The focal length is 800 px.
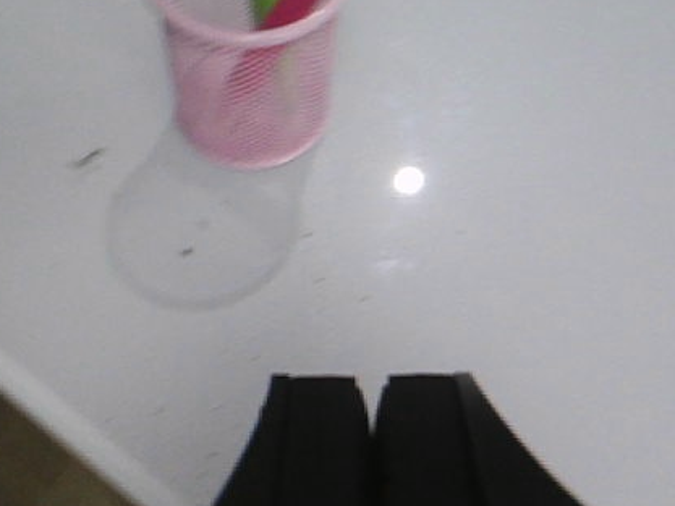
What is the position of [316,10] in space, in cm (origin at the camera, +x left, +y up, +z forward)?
(0.9, 10.0, 32.5)

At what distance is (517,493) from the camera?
0.285 ft

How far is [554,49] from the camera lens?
0.449 meters

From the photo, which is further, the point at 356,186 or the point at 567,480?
the point at 356,186

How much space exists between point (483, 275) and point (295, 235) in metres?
0.093

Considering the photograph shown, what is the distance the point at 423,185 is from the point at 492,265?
0.055 m

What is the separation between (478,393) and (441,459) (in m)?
0.014

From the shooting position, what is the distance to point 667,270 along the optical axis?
0.387m

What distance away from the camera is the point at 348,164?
406mm

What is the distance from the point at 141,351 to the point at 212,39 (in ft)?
0.458

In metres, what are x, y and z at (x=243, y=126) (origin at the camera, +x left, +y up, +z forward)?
(0.044, 0.060, 0.376)

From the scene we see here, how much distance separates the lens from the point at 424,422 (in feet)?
0.345

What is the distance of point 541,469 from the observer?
0.092 m

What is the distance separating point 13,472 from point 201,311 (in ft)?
2.825

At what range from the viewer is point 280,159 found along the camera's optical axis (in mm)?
402

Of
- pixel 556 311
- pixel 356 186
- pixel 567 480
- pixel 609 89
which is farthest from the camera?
pixel 609 89

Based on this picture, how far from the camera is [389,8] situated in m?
0.457

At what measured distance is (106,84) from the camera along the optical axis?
422mm

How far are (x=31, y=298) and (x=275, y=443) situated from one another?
29.7 cm

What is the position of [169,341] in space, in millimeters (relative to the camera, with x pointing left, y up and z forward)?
(75, -39, 360)

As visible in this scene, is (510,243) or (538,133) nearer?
(510,243)

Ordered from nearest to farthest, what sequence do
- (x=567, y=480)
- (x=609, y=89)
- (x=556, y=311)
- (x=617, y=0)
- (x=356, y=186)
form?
1. (x=567, y=480)
2. (x=556, y=311)
3. (x=356, y=186)
4. (x=609, y=89)
5. (x=617, y=0)

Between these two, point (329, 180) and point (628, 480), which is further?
point (329, 180)
